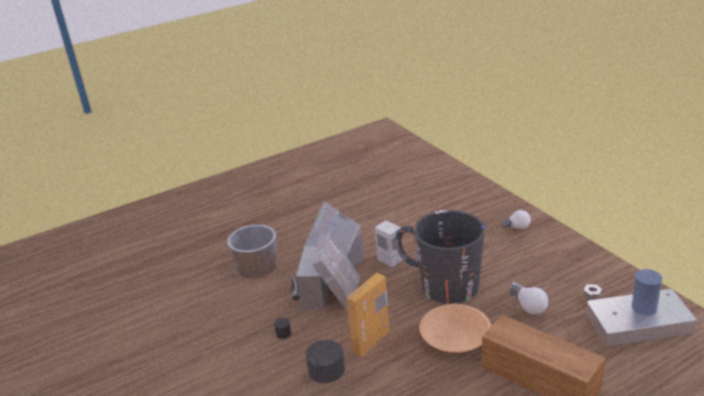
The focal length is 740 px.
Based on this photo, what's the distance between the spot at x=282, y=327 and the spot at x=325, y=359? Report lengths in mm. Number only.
96
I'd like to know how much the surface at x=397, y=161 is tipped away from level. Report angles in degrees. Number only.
0
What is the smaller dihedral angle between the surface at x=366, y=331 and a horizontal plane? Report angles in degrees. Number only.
90
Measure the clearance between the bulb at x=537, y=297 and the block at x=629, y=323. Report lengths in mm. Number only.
49
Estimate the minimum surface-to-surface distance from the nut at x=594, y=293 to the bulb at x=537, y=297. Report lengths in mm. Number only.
59
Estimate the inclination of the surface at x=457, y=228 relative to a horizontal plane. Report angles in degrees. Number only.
86
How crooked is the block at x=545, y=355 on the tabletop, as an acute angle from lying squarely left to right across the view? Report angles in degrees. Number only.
40
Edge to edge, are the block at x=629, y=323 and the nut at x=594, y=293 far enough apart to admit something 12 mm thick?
Yes.
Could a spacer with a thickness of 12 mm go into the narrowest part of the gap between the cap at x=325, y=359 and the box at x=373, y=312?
Yes.
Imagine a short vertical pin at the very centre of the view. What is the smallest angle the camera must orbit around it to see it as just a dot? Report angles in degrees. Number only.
59
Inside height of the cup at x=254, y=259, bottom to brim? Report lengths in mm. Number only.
49
